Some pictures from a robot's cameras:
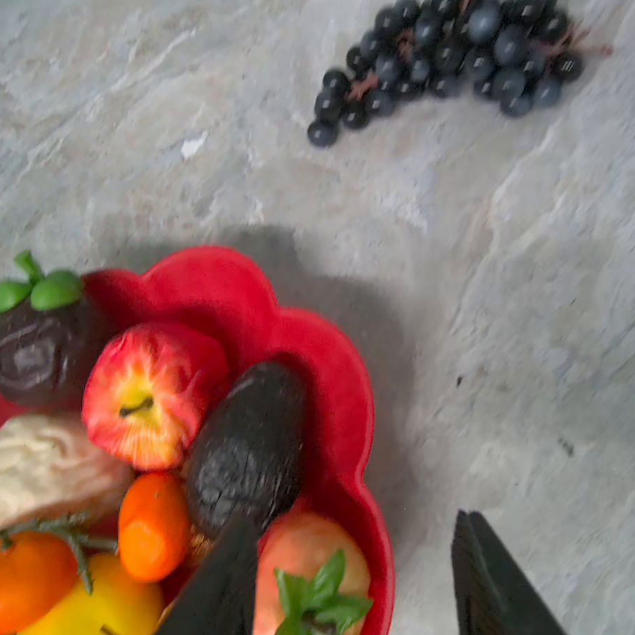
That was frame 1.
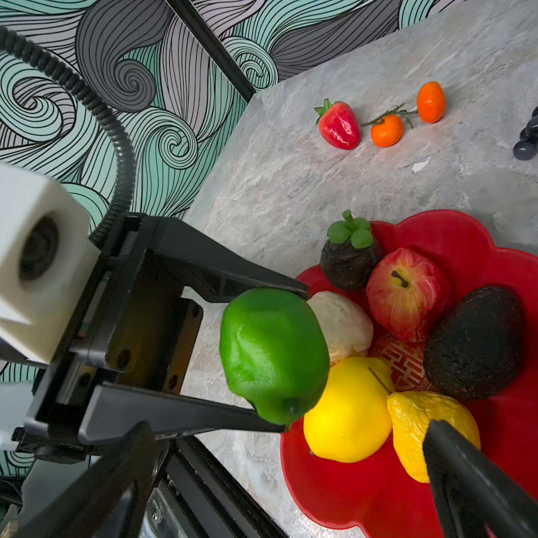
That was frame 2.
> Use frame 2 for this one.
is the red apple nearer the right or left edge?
Right
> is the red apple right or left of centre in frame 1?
Left
